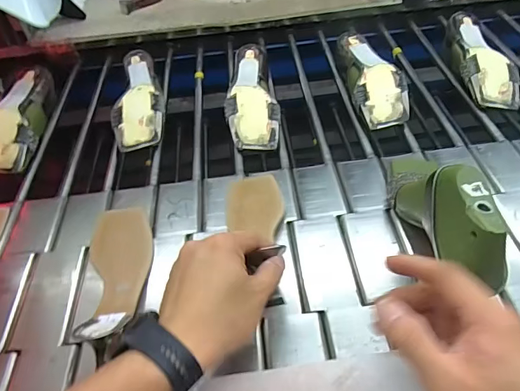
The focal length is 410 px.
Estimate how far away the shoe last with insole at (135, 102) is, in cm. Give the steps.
Edges: (137, 49), (137, 149)
Physical size ≈ 16.7 cm
Size in pixels = 149 - 49 = 100 px
Distance from the camera = focal length × physical size / size in pixels = 410 × 16.7 / 100 = 68.5 cm
